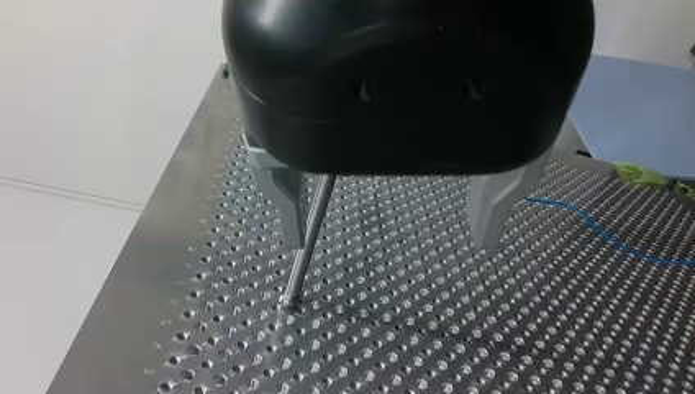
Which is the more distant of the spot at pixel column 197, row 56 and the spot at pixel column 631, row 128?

The spot at pixel column 197, row 56

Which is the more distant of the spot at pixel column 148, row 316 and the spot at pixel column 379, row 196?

The spot at pixel column 379, row 196

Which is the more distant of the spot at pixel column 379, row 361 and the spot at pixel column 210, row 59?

The spot at pixel column 210, row 59

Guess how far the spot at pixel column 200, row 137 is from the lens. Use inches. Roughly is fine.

Around 22 inches

